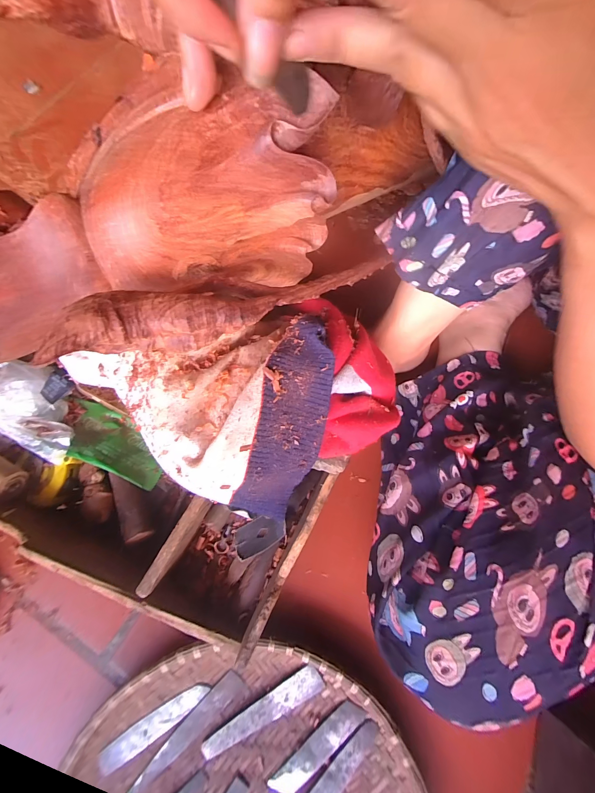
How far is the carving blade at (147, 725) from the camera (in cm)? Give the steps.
Edge pixels: (99, 769), (205, 685)
Real size ≈ 13.0 cm
Apparent size = √((205 − 99)² + (769 − 685)²) = 135 px
Focal length ≈ 310 px
Distance = focal length × real size ÷ apparent size = 310 × 13.0 ÷ 135 = 29.9 cm
